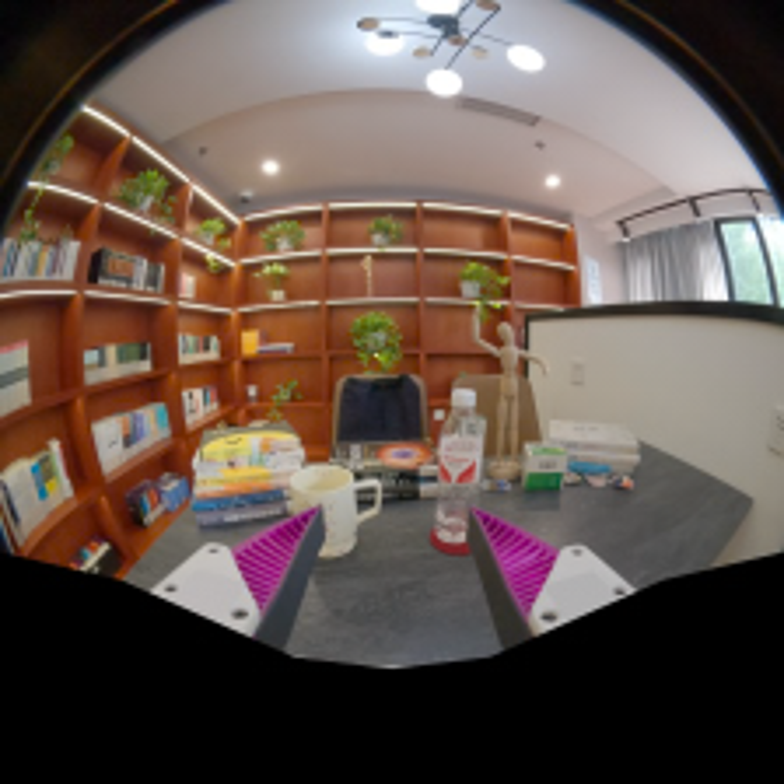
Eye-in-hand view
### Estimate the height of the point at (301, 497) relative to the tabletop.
0.102m

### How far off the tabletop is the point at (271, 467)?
0.074m

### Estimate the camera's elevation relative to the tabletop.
0.287m

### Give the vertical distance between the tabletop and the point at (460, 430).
0.177m

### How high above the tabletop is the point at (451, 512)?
0.058m

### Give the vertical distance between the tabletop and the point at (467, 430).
0.177m

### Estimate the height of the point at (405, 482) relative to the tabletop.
0.030m

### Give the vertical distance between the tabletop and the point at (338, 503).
0.091m

